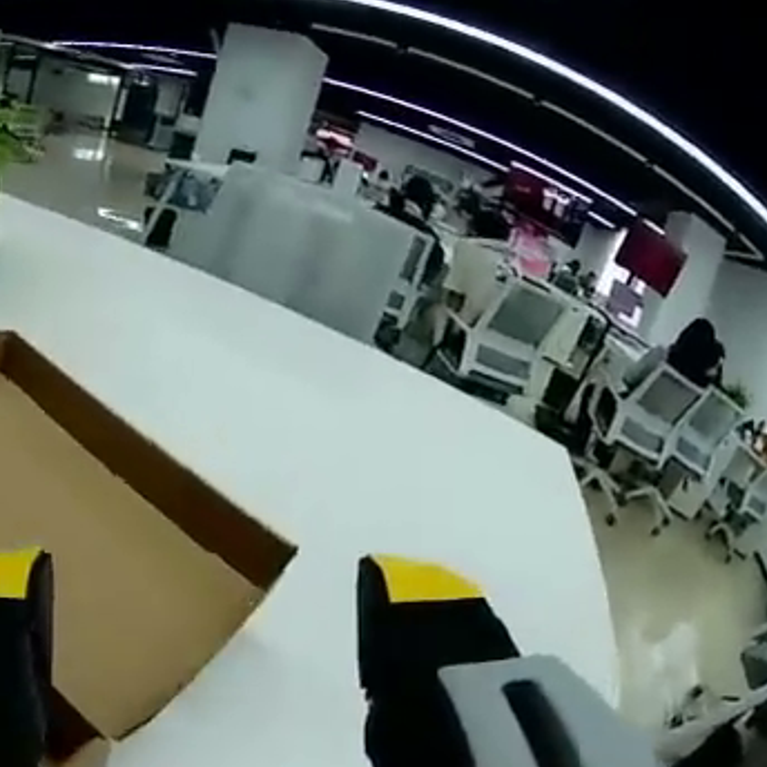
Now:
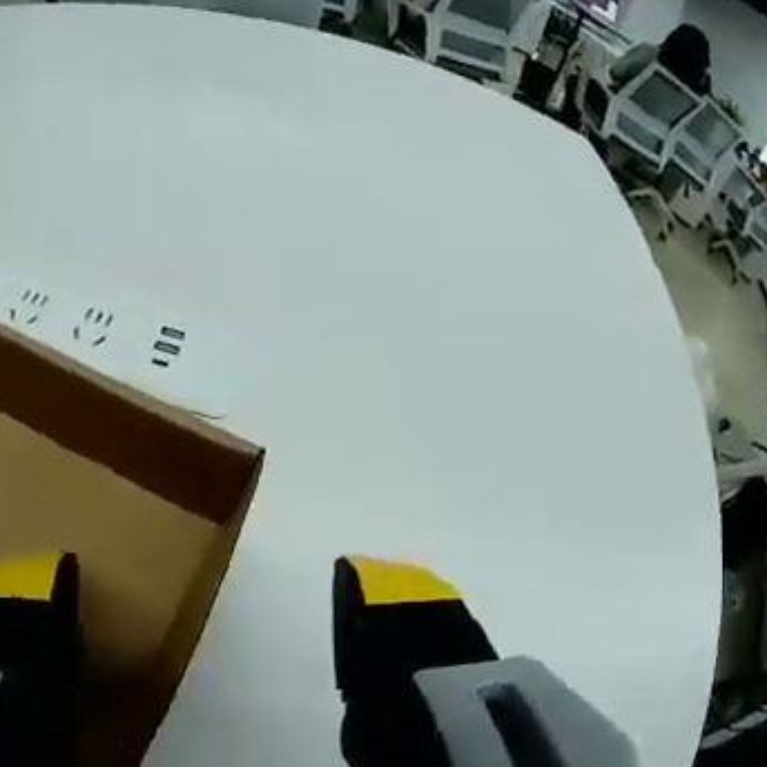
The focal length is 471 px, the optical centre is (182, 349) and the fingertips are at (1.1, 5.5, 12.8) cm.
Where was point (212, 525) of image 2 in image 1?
[253, 586]
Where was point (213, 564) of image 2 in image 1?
[243, 607]
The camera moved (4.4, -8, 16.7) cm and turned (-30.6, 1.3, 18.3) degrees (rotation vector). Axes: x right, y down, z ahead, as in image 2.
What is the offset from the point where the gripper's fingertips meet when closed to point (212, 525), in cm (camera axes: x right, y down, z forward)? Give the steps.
Match in image 1: (253, 586)
Lens distortion: too large to triangulate
Estimated depth: about 14.0 cm
Right of the camera: about 0.9 cm
Down from the camera: about 5.5 cm
Offset = (right, down, depth) - fingertips = (0.9, 5.5, 14.0) - (1.1, 5.5, 12.8) = (-0.2, 0.0, 1.2) cm
Would the fingertips close on that exact spot? maybe
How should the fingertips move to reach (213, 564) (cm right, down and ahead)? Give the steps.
Match in image 1: (243, 607)
Lens distortion: too large to triangulate
Estimated depth: about 12.0 cm
Right of the camera: about 0.8 cm
Down from the camera: about 5.9 cm
Offset = (right, down, depth) - fingertips = (0.8, 5.9, 12.0) - (1.1, 5.5, 12.8) = (-0.3, 0.4, -0.8) cm
Would the fingertips close on that exact spot? yes
